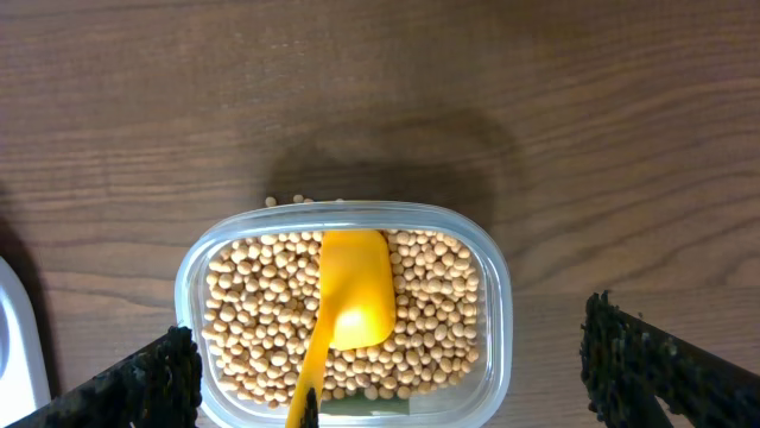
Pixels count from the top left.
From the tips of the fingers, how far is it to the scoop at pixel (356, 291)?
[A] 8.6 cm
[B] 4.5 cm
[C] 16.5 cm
[A] 8.6 cm
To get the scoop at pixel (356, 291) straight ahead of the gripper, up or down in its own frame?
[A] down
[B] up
[A] down
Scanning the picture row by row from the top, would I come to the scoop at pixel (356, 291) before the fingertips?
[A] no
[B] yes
[B] yes
